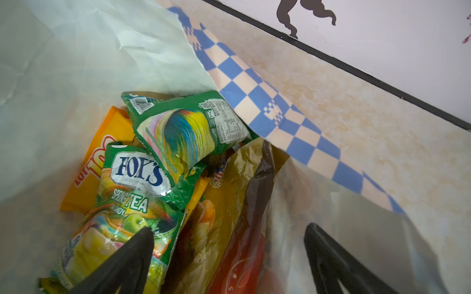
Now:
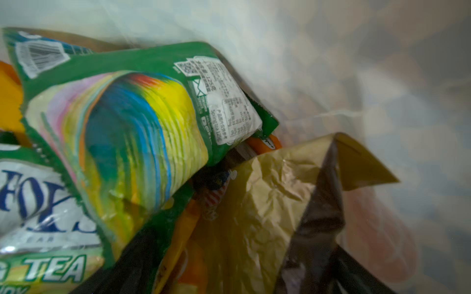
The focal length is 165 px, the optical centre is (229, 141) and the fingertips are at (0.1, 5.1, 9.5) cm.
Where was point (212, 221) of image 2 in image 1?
[218, 188]
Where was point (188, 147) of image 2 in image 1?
[205, 141]
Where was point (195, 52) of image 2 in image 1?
[209, 96]
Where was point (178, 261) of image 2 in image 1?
[196, 207]
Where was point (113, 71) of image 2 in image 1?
[172, 109]
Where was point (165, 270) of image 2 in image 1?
[189, 210]
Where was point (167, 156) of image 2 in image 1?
[196, 143]
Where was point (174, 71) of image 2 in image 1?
[198, 107]
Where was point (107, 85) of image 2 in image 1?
[170, 115]
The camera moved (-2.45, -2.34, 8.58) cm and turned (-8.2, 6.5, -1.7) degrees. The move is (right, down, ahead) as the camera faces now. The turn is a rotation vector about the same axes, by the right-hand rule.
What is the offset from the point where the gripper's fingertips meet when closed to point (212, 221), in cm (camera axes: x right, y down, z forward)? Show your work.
In image 1: (218, 188)
Lens distortion: small
Corrected for the turn = (218, 188) rotated by (8.2, -6.5, 1.7) degrees = (199, 163)
Shift in y = 163 - 221 = -58 px
Pixels from centre = 163 - 141 = 22 px
Depth = (focal length * move down - pixels from centre * move ahead) / shift = (165 * (-2.34) - 22 * 8.58) / (-58) = (-386.1 - 188.76) / (-58) = -574.86 / (-58) = 9.9 cm
Right of the camera: about -1.0 cm
Down from the camera: about 4.5 cm
Offset = (right, down, depth) - fingertips = (-1.0, 4.5, 9.9) - (0.1, 5.1, 9.5) = (-1.1, -0.6, 0.4) cm
Between the fingers? maybe
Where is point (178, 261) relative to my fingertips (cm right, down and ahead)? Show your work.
In image 1: (196, 207)
Lens distortion: small
Corrected for the turn = (196, 207) rotated by (8.2, -6.5, 1.7) degrees = (176, 181)
Shift in y = 181 - 261 = -80 px
Pixels from centre = 181 - 141 = 40 px
Depth = (focal length * move down - pixels from centre * move ahead) / shift = (165 * (-2.34) - 40 * 8.58) / (-80) = (-386.1 - 343.2) / (-80) = -729.3 / (-80) = 9.1 cm
Right of the camera: about -2.8 cm
Down from the camera: about 6.2 cm
Offset = (right, down, depth) - fingertips = (-2.8, 6.2, 9.1) - (0.1, 5.1, 9.5) = (-2.9, 1.1, -0.4) cm
Between the fingers? maybe
